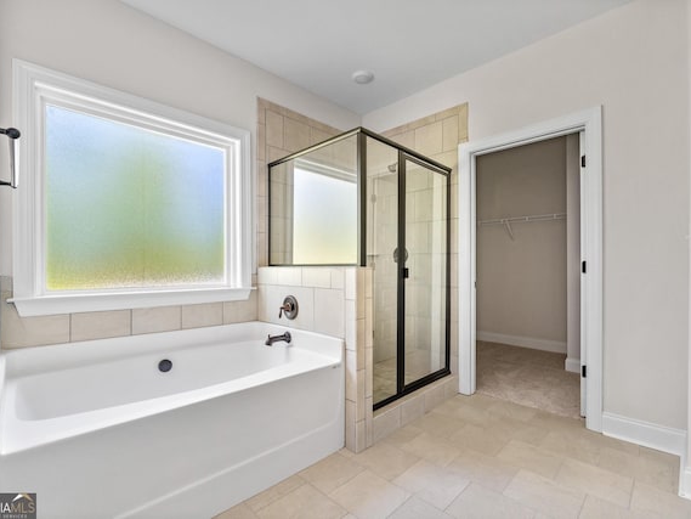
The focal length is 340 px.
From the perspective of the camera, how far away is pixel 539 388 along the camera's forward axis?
9.51 feet

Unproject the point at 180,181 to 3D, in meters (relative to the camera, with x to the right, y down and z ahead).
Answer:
(-1.20, -0.56, 2.46)

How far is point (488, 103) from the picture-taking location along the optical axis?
2.70m

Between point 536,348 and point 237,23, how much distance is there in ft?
14.9

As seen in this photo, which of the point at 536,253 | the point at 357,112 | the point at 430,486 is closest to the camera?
the point at 430,486

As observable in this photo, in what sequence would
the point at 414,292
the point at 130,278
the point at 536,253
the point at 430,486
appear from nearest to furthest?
the point at 430,486
the point at 130,278
the point at 414,292
the point at 536,253

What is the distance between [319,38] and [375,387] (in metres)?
2.47

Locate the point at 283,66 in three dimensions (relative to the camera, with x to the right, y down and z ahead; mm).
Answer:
(-503, -1569, 2755)

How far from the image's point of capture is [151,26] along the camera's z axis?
2.21 m

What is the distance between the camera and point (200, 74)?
2.45 metres

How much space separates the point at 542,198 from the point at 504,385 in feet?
8.09

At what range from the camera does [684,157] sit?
1.89 metres

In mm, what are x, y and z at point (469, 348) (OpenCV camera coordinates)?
(1027, 735, 2799)

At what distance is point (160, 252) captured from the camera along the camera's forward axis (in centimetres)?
236

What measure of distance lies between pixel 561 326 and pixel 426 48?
3.44 m

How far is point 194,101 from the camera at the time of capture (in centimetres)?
242

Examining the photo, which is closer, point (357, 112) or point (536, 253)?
point (357, 112)

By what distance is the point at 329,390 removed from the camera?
1.93 m

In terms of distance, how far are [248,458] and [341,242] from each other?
52.2 inches

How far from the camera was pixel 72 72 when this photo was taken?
193cm

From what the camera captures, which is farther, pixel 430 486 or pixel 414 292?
pixel 414 292

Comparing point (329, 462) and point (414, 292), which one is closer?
point (329, 462)

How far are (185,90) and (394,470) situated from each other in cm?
273
